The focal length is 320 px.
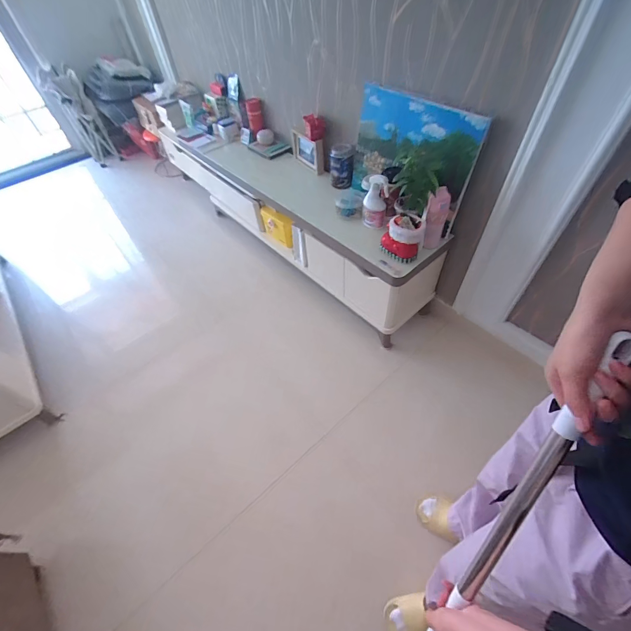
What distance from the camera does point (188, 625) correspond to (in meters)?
0.926

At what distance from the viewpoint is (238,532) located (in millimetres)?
1061

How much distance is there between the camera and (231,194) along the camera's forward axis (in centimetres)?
174.7

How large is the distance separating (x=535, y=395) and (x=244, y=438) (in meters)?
1.141

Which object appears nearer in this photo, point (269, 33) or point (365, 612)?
point (365, 612)

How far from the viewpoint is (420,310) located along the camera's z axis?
1.411 m

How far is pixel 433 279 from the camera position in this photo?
1328mm

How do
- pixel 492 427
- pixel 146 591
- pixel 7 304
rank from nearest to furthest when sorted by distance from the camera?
pixel 146 591 < pixel 492 427 < pixel 7 304

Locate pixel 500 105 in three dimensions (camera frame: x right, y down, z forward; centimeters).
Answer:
(56.0, -63.7, 97.5)

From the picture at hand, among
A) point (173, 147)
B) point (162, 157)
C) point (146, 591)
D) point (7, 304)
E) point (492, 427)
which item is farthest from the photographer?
point (162, 157)

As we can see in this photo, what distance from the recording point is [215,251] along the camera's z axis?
6.692 ft

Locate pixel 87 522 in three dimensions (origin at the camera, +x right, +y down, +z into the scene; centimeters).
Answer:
(-91.7, 83.4, 129.4)

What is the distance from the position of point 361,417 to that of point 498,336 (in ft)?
2.061

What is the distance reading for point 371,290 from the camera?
126.3cm

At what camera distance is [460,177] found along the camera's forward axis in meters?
1.005

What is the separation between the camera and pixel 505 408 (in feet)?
4.013

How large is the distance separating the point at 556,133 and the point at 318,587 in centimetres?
146.5

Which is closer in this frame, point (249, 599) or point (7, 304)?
point (249, 599)

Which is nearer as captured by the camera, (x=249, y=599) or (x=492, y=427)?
(x=249, y=599)

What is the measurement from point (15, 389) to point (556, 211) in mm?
1884

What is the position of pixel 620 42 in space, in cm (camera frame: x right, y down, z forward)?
(65.5, -58.6, 69.0)

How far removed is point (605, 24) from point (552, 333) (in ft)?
2.730

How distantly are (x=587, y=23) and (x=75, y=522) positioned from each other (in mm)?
2153
